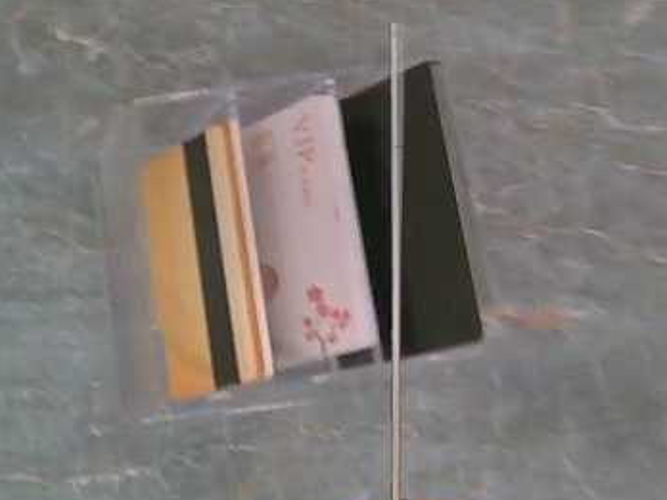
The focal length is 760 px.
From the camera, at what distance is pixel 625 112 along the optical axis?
34.2 cm

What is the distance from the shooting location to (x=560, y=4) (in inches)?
13.86

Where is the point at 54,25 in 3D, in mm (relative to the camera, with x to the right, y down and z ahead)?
(-110, -89, 308)

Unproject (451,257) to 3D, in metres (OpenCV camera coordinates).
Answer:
(0.037, 0.002, 0.235)

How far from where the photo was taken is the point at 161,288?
26.5 cm

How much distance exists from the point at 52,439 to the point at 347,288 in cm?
12.0

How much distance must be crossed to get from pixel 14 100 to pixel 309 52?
0.387 ft

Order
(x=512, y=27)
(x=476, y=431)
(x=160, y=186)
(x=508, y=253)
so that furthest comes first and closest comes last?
1. (x=512, y=27)
2. (x=508, y=253)
3. (x=476, y=431)
4. (x=160, y=186)

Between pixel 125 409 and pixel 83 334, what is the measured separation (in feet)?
0.103

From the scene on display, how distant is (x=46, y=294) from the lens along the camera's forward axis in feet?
0.920

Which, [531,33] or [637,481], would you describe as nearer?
[637,481]

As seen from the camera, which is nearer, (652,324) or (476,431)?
(476,431)

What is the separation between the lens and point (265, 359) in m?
0.230

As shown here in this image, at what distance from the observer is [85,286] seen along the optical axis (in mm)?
283

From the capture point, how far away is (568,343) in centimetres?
30.7

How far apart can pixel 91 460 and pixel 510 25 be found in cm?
25.5

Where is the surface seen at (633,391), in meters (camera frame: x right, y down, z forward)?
(0.126, 0.059, 0.306)

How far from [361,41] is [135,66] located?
95mm

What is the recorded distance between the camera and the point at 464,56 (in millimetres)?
336

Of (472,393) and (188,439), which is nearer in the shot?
(188,439)

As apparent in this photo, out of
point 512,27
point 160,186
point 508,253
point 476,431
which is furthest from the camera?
point 512,27

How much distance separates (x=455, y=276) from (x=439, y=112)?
0.178 feet

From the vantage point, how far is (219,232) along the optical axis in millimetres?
249
